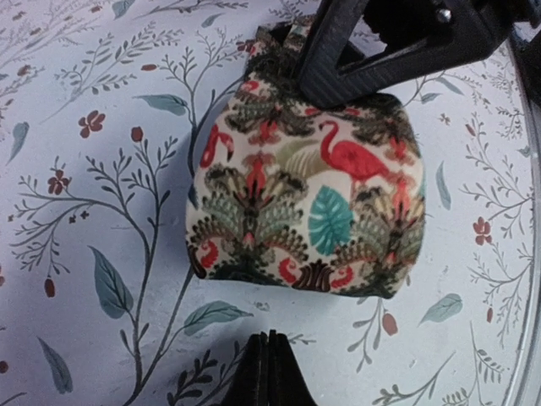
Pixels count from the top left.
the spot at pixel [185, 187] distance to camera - 123 mm
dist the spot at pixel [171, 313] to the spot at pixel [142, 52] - 151 mm
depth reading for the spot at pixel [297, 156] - 73 mm
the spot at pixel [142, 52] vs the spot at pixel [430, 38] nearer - The spot at pixel [430, 38]
